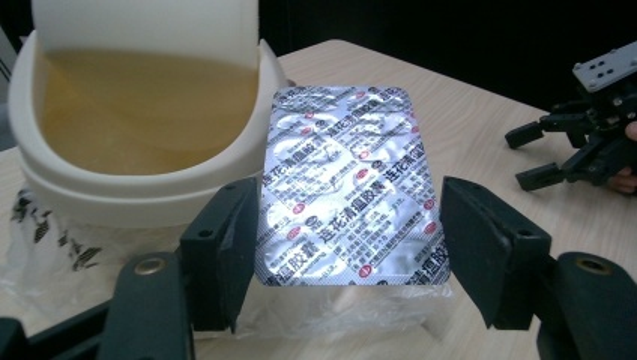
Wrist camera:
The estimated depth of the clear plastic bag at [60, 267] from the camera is 0.158 meters.
